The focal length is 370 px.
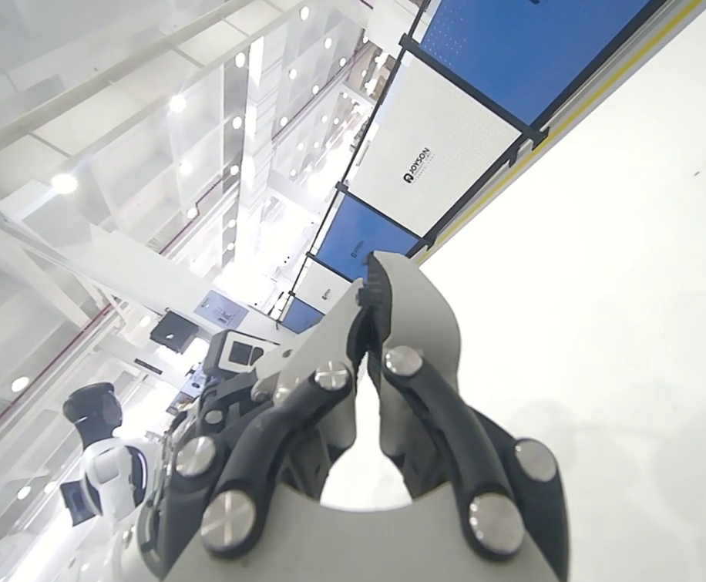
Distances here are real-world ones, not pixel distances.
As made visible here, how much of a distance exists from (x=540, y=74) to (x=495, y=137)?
1.459 feet

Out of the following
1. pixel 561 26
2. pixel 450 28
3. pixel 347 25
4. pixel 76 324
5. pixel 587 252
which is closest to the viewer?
pixel 587 252

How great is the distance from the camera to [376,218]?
10.778ft

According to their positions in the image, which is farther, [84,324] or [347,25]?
[347,25]

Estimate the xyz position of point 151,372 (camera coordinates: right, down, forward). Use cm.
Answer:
(-357.4, 146.3, 649.9)

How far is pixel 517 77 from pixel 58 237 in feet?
20.429

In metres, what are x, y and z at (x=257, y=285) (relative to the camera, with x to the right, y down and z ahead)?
(-1.914, -0.133, 7.471)

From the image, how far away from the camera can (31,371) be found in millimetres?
6582

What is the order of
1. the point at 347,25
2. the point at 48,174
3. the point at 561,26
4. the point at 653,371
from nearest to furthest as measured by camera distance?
1. the point at 653,371
2. the point at 561,26
3. the point at 48,174
4. the point at 347,25

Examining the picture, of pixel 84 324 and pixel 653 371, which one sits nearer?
pixel 653 371

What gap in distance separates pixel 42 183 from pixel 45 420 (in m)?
4.591

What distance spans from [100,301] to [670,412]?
8.469 meters

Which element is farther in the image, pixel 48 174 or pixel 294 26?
pixel 294 26

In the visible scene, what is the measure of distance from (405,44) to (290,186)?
579.9 centimetres

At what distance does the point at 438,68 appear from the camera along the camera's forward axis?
213.4cm

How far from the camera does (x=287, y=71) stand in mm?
7727

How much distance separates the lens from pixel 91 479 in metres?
1.371

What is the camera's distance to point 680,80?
0.867ft

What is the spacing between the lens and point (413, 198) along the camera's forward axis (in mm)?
2971

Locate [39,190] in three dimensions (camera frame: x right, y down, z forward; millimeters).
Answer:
(-4254, -1383, 4971)

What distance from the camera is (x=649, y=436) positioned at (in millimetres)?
156

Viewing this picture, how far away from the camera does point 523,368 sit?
0.262 metres

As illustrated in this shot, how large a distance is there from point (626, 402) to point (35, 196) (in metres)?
6.627
